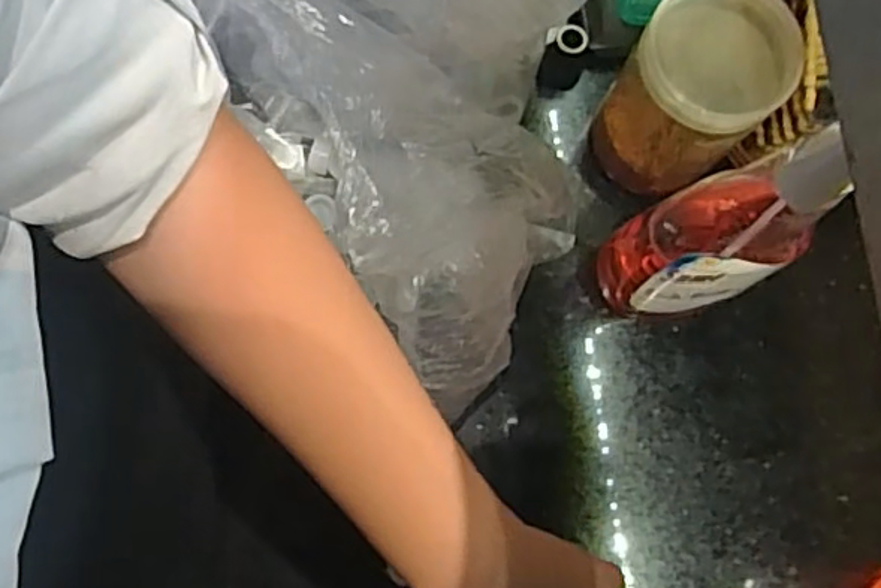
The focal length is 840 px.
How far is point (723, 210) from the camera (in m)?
0.441
